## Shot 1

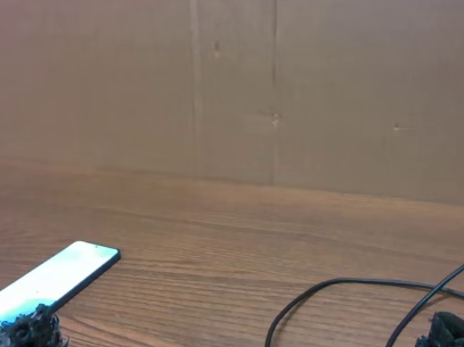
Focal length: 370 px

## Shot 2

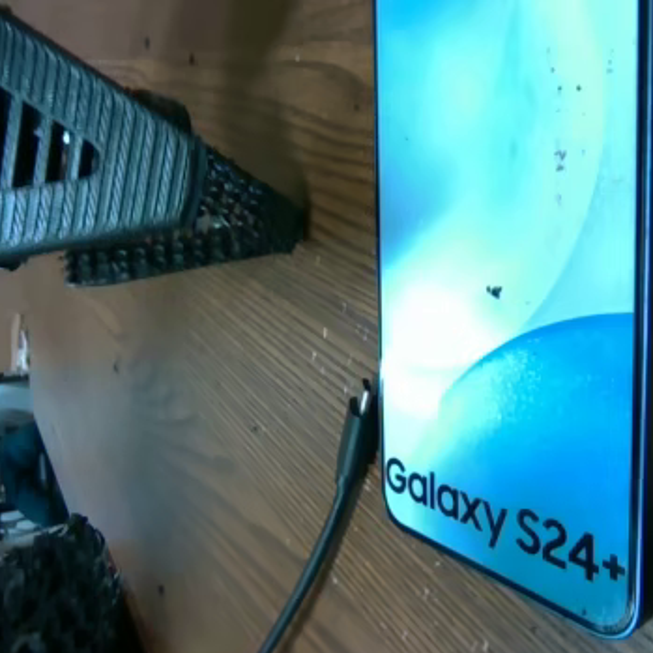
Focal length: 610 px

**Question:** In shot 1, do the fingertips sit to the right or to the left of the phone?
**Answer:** right

